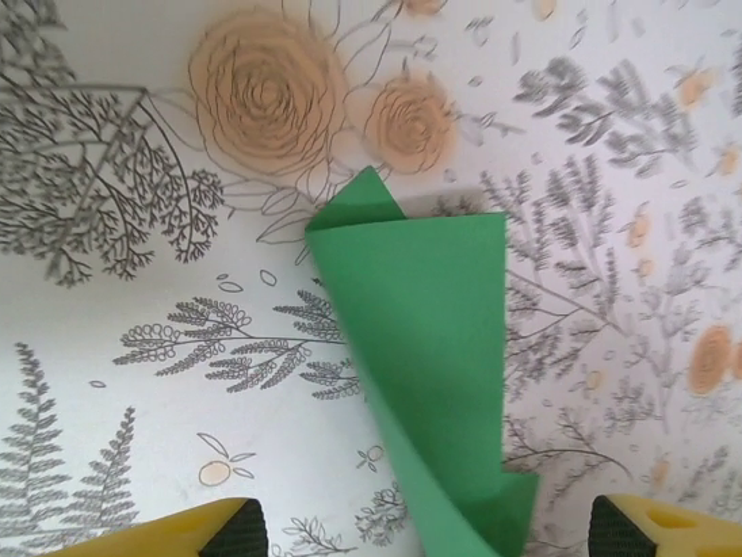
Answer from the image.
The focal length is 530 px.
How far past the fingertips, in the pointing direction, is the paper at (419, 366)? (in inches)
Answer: 3.1
